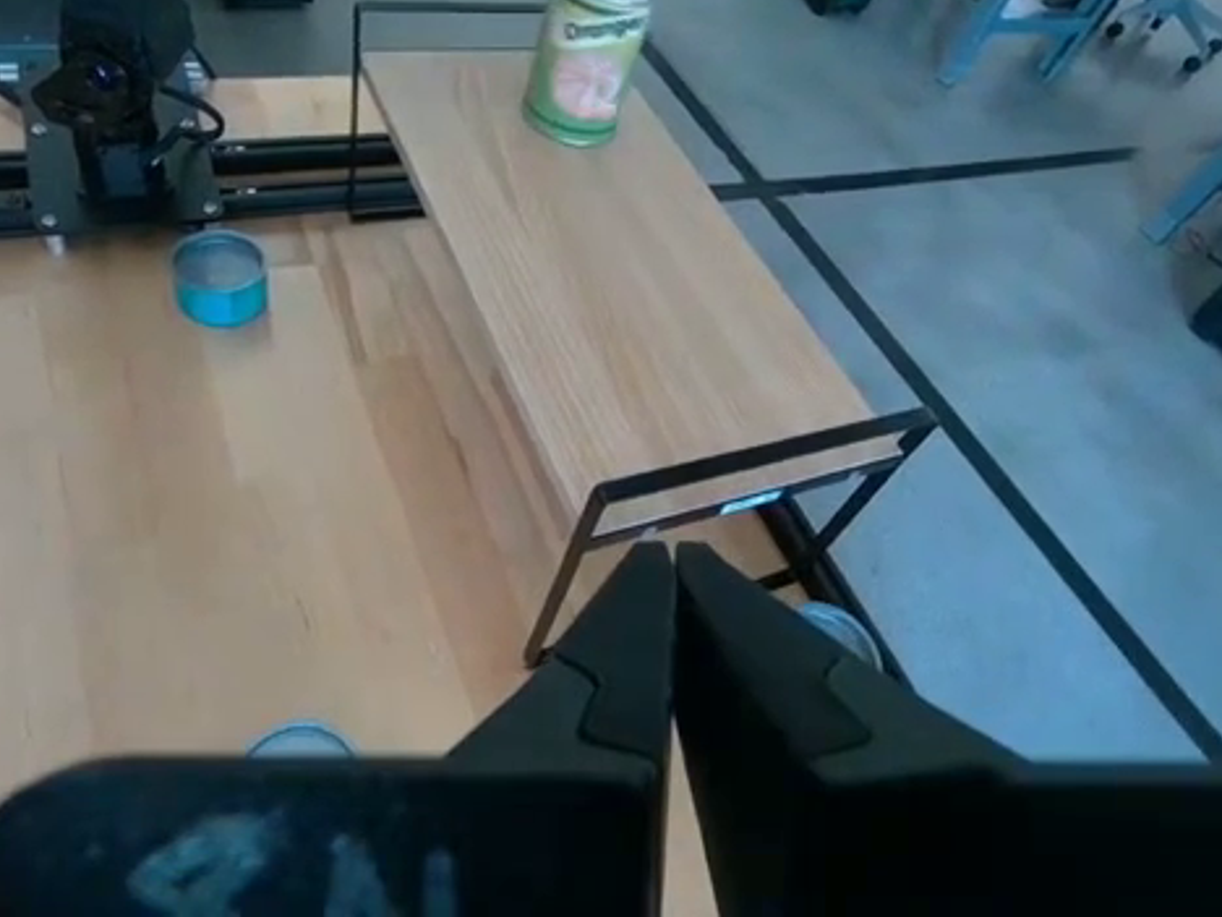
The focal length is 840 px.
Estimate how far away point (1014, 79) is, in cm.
343.0
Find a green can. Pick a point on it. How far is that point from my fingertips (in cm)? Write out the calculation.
Where the fingertips would meet: at (649, 580), depth ≈ 10.9 cm
Green can: at (607, 56), depth ≈ 56.4 cm
Ahead = object depth − fingertip depth = 56.4 − 10.9 = 45.5 cm
Right of the fingertips ≈ 1.6 cm
Down from the fingertips ≈ -27.6 cm
Total distance = √(ahead² + right² + down²) = √(45.5² + 1.6² + (-27.6)²) = 53.2 cm
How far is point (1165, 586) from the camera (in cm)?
187.3
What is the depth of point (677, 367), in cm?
46.6
